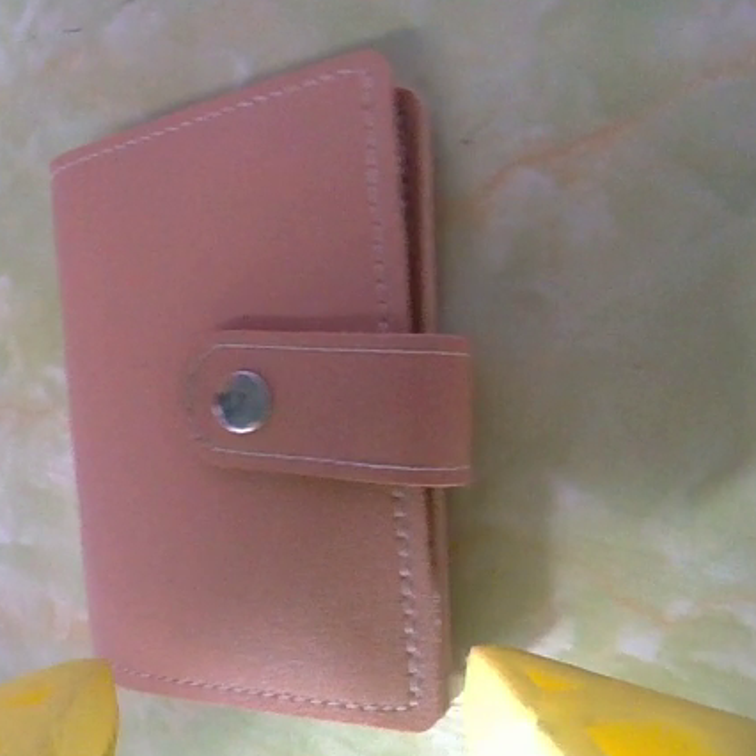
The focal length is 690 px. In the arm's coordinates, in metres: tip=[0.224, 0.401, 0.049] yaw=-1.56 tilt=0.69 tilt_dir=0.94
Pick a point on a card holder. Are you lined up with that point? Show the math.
Card holder: at (268, 387)
Going straight down, the gripper lands at: (340, 650)
Gap right in the image ~ -0.005 m
Gap up in the image ~ 0.040 m
Image right, in the arm's axes = (cos(yaw), sin(yaw)) = (cos(-1.56), sin(-1.56)) = (0.011, -1.000)
Image up, in the arm's axes = (-sin(yaw), cos(yaw)) = (1.000, 0.011)
Move = gap right * image right + gap up * image up = -0.005 * (0.011, -1.000) + 0.040 * (1.000, 0.011) = (0.040, 0.005) m
Target = tip + move = (0.224, 0.401) + (0.040, 0.005) = (0.264, 0.406) m
Distance to move = sqrt(0.040**2 + 0.005**2) = 0.040 m
Lined up (within 0.02 m)? 0.040 >= 0.02, so no
